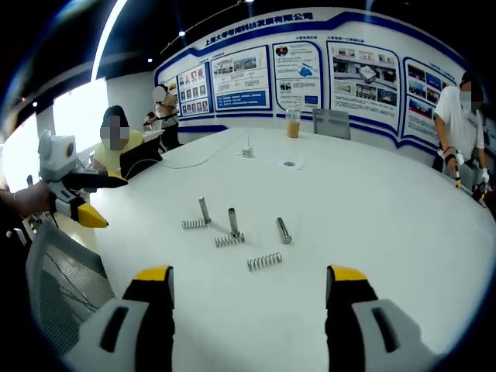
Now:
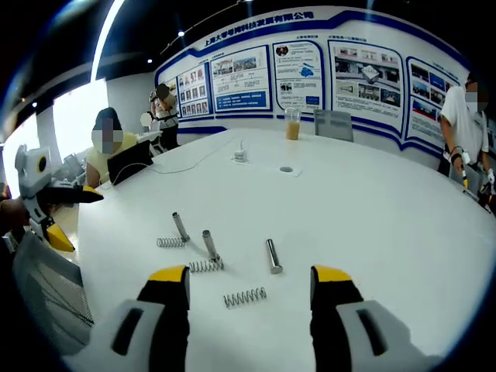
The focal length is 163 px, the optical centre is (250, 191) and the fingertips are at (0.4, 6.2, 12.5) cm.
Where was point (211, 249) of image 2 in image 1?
[233, 226]
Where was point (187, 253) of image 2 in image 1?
[210, 232]
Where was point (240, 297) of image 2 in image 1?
[260, 261]
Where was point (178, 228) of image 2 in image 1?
[202, 211]
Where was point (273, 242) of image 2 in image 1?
[282, 220]
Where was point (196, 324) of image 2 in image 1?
[223, 285]
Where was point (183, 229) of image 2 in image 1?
[206, 211]
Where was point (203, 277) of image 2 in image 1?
[227, 249]
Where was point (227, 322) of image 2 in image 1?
[250, 282]
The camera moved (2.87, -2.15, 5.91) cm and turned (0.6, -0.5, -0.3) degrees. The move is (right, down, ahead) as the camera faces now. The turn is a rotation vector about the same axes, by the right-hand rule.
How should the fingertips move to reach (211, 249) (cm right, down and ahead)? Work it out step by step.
Same point in image 1: (233, 226)
Lens distortion: too large to triangulate
Depth ≈ 21.5 cm
Right of the camera ≈ -5.6 cm
Down from the camera ≈ 8.2 cm
From the fingertips = (right, down, depth) - fingertips = (-5.6, 8.2, 21.5) - (0.4, 6.2, 12.5) = (-6.0, 2.0, 9.0) cm
Would closing now pinch that exact spot? no
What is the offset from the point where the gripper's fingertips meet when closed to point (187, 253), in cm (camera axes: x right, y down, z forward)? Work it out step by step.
Same point in image 1: (210, 232)
Lens distortion: too large to triangulate
Depth ≈ 23.9 cm
Right of the camera ≈ -10.3 cm
Down from the camera ≈ 10.2 cm
From the fingertips = (right, down, depth) - fingertips = (-10.3, 10.2, 23.9) - (0.4, 6.2, 12.5) = (-10.7, 4.0, 11.4) cm
Would closing now pinch that exact spot? no
